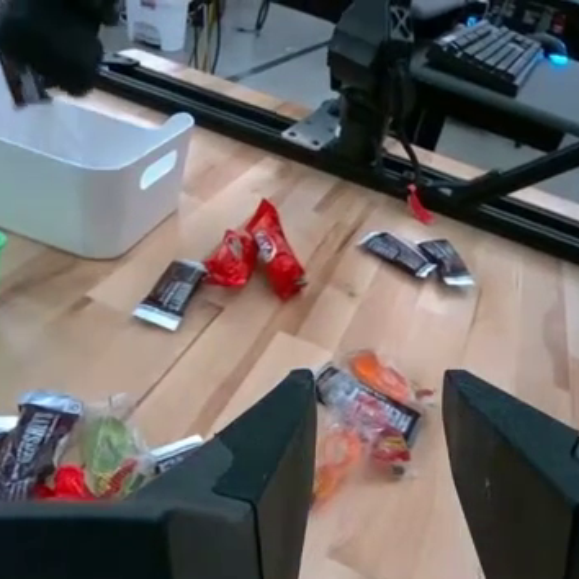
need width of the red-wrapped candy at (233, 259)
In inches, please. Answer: around 1.5 inches
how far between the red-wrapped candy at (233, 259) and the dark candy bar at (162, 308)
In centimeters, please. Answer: around 6.8 centimeters
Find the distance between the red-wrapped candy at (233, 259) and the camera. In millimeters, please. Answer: around 408 millimeters
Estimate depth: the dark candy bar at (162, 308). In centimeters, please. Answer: around 36.9 centimeters
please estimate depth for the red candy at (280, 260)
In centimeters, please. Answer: around 42.2 centimeters
